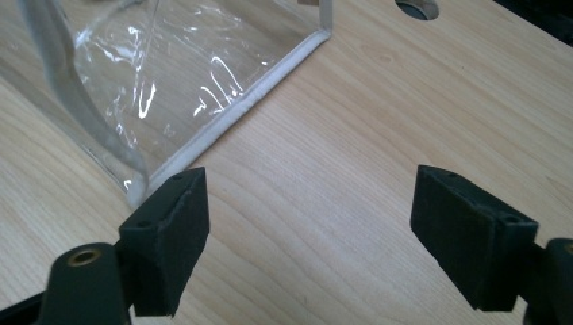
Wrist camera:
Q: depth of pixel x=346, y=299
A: Roughly 16.1 cm
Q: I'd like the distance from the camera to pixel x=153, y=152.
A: Roughly 17.8 cm
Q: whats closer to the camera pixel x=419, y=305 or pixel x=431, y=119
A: Pixel x=419, y=305
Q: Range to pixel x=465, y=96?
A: Roughly 24.7 cm
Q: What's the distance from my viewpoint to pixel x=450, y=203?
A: Roughly 7.9 cm
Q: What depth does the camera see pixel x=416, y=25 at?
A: Roughly 28.1 cm
